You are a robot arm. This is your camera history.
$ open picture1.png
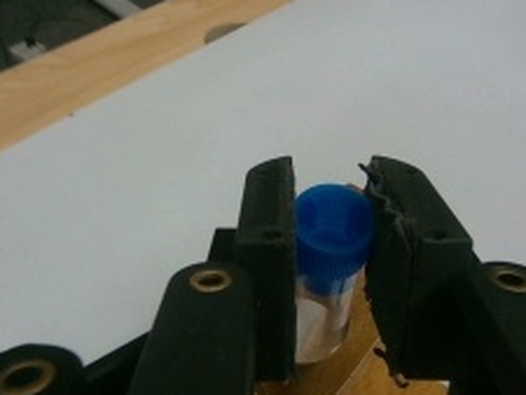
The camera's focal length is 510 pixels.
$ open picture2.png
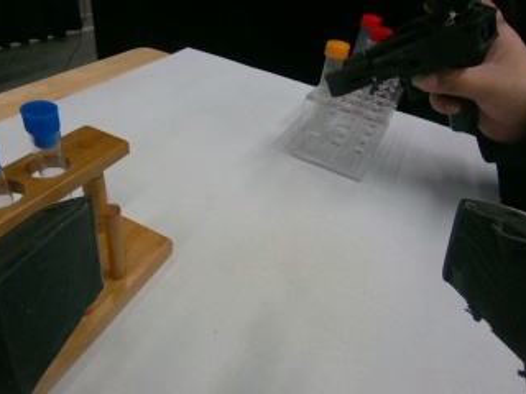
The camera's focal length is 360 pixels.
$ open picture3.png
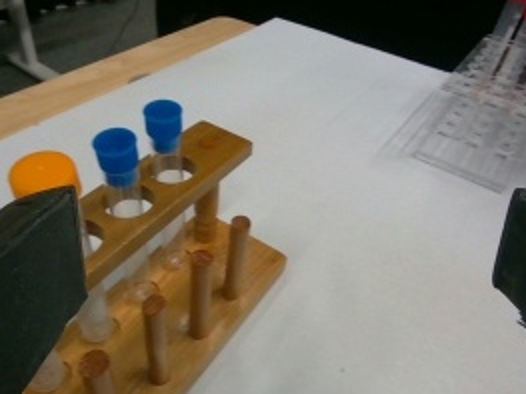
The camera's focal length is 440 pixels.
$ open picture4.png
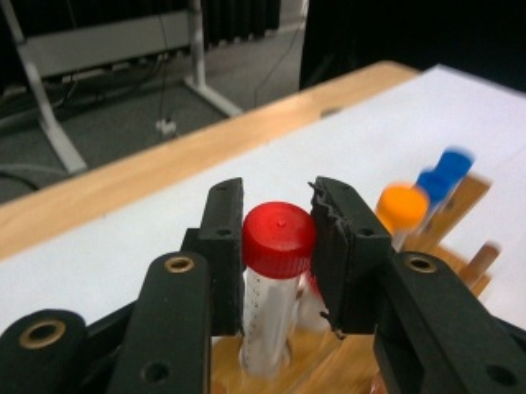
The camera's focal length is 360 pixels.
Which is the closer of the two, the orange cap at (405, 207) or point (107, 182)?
Closer: the orange cap at (405, 207)

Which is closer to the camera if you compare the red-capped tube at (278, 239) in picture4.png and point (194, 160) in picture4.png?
That would be the red-capped tube at (278, 239) in picture4.png.

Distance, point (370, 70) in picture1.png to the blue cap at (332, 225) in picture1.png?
Roughly 0.273 m.

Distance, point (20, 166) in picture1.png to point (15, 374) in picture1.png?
Close to 0.236 m.

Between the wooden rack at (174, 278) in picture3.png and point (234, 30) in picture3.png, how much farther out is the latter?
About 0.389 m further away.

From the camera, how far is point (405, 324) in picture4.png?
I'd say 0.062 m.

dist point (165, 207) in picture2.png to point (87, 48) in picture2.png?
Roughly 2.339 m in a straight line.

